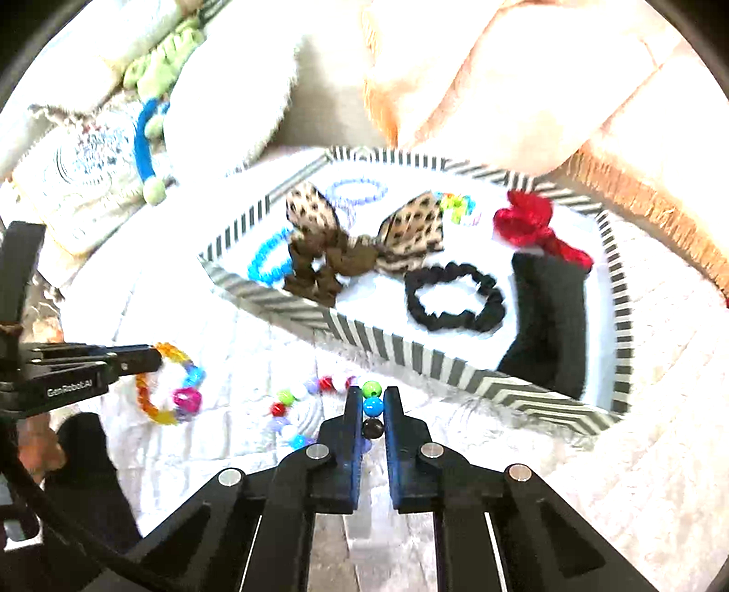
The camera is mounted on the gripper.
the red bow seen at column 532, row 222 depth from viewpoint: 0.209 m
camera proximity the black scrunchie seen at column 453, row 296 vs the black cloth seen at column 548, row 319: the black cloth
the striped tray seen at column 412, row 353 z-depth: 0.144 m
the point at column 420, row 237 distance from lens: 0.200 m
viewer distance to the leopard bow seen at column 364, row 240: 0.214 m
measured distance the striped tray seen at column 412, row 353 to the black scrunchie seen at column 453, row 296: 0.069 m
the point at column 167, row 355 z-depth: 0.186 m
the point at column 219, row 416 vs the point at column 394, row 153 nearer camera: the point at column 219, row 416
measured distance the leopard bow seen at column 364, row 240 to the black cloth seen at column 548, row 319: 0.141 m
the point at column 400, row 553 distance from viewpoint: 0.093 m
